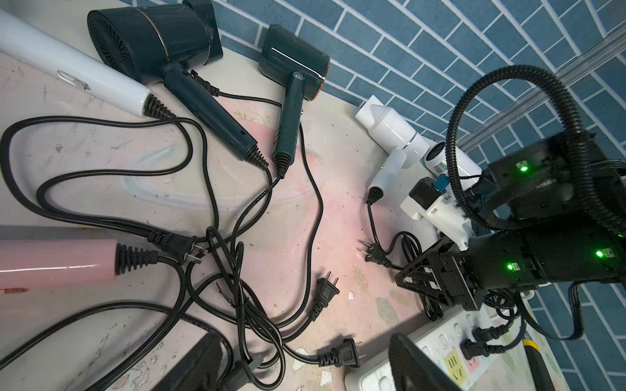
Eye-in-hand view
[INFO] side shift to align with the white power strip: Right 18.1 cm.
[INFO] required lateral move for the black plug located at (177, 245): Left.
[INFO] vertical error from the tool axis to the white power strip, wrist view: Down 18.8 cm.
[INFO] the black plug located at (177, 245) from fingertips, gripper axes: Left 12.0 cm / down 3.2 cm / forward 10.7 cm.
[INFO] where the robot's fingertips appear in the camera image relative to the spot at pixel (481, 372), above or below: Above.
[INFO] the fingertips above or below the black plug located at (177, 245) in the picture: Below.
